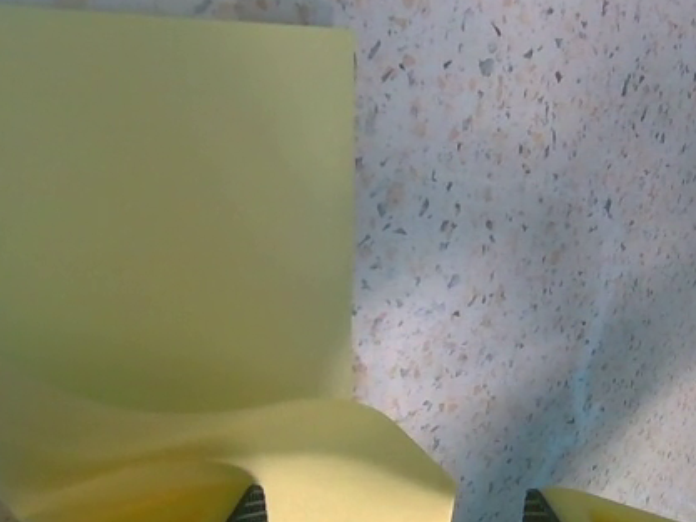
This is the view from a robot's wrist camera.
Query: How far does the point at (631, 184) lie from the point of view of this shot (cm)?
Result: 18.5 cm
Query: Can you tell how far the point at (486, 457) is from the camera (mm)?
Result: 165 mm
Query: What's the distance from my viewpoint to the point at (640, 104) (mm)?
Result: 175 mm
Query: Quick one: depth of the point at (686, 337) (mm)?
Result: 260 mm
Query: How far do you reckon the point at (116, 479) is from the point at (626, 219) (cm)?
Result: 15.7 cm
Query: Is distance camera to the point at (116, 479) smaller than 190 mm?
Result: yes
